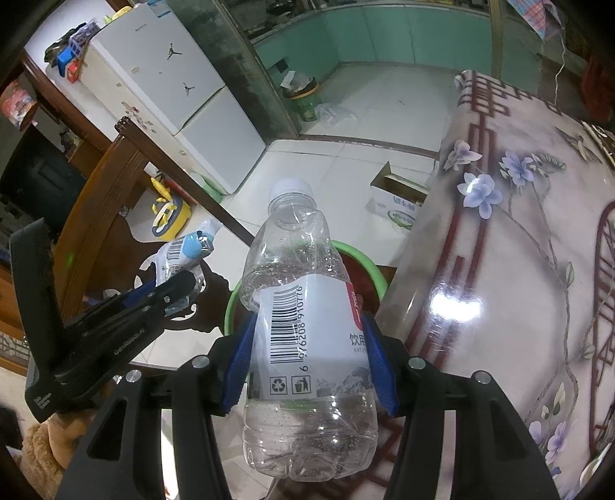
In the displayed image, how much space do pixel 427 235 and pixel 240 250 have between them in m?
1.192

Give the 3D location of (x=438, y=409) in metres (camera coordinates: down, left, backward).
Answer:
(0.043, -0.038, -0.050)

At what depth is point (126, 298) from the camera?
16.3 cm

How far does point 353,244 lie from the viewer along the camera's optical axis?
42.17 inches

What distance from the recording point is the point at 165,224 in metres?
1.485

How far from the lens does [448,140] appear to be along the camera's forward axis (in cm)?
27.5

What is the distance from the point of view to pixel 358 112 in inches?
57.49

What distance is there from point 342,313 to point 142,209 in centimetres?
266.5

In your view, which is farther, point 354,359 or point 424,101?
point 424,101

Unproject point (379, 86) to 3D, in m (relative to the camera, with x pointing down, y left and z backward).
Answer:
(-1.464, -0.604, -1.542)

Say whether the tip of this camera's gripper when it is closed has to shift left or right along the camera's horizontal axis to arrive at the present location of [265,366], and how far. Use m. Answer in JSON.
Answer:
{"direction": "left", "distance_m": 0.018}

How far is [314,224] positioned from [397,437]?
0.631 ft

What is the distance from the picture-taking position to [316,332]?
0.091m

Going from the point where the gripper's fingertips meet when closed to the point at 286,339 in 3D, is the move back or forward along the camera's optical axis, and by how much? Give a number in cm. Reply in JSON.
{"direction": "back", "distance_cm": 3.9}

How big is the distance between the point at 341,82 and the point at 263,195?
1.432 meters

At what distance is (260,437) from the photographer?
0.246 feet

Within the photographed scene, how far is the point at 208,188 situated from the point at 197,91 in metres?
0.658

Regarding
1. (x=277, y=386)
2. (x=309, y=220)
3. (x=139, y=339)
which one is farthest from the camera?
(x=309, y=220)

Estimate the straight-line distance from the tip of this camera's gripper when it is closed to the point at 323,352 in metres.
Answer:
0.043

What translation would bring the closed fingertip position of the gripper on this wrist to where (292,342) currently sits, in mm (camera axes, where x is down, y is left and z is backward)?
(-4, 7, 40)

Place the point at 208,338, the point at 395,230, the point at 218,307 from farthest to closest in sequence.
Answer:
1. the point at 208,338
2. the point at 395,230
3. the point at 218,307

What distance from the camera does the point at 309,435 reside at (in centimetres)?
7.5

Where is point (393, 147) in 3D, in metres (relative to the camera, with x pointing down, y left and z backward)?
(-0.654, -0.498, -1.218)

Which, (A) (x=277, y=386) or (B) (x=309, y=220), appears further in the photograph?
(B) (x=309, y=220)

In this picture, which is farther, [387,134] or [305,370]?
[387,134]

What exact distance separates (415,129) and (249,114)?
1.167 metres

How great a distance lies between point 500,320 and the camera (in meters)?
0.158
